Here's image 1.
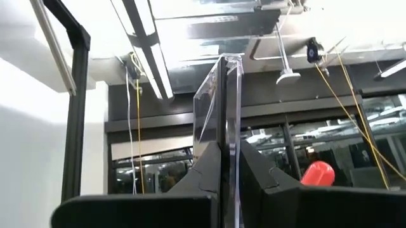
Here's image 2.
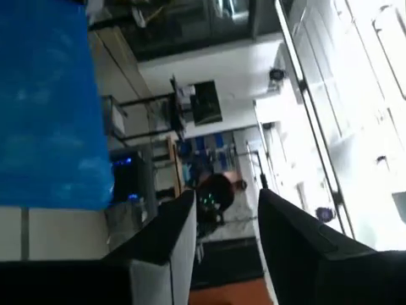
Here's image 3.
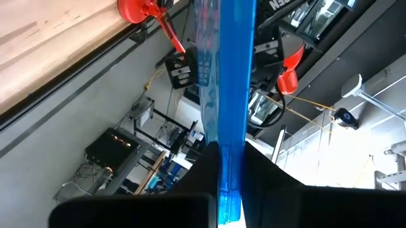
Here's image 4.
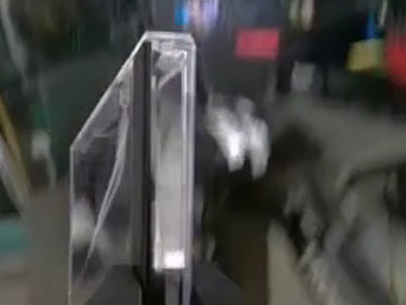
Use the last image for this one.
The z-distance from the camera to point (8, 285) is 2.89 m.
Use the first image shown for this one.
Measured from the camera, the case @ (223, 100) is 0.09 m away.
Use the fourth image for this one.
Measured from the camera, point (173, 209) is 0.09 m away.
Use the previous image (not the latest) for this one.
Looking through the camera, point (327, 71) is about 3.70 m away.
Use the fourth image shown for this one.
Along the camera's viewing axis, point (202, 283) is 0.09 m out.
